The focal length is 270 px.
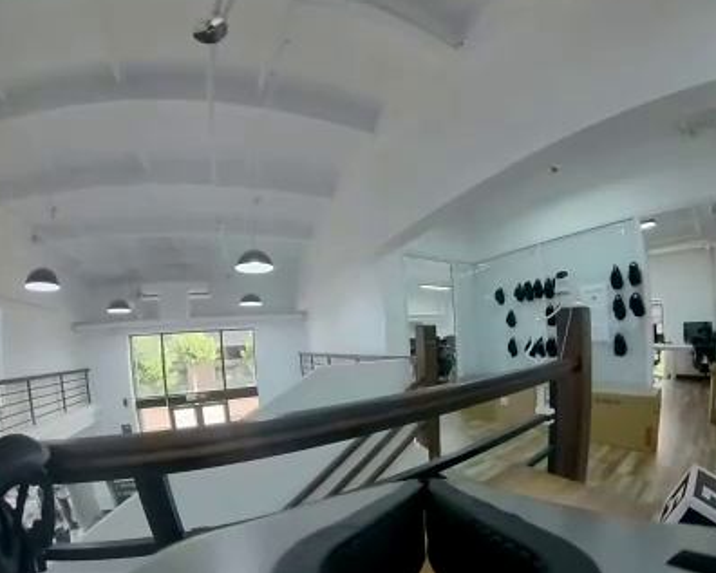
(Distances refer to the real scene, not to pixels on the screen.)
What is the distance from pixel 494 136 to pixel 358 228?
2.081 meters

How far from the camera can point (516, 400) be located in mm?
2784

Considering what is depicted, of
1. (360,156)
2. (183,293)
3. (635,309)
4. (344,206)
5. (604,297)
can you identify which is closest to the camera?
(635,309)

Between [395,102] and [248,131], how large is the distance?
1700 mm

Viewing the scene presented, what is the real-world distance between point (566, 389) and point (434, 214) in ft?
5.274

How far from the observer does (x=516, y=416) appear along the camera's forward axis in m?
2.731

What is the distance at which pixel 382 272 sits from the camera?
136.57 inches

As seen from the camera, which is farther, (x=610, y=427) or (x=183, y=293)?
(x=183, y=293)

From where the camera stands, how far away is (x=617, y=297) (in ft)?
6.854

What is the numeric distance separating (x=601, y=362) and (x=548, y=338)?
72.3 centimetres

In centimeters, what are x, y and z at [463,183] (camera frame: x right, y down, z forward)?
(69.6, -73.8, 179.7)

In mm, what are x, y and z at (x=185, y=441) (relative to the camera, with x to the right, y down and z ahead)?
(-337, 267, 435)

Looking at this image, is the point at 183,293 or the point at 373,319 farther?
the point at 183,293

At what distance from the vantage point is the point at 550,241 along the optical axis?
9.651 feet

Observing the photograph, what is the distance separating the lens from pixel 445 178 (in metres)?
1.979

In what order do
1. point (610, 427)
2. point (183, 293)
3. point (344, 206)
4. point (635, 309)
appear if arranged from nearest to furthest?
1. point (610, 427)
2. point (635, 309)
3. point (344, 206)
4. point (183, 293)

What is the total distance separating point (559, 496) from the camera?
40.6 cm

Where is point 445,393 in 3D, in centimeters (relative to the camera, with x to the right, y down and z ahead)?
(23.4, 28.8, 67.3)

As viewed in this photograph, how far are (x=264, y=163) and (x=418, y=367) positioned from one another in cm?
341.8

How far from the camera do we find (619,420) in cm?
156.2

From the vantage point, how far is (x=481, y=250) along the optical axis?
400.5 centimetres

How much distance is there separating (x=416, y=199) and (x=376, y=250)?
2.828 ft

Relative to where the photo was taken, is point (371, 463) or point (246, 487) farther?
point (371, 463)
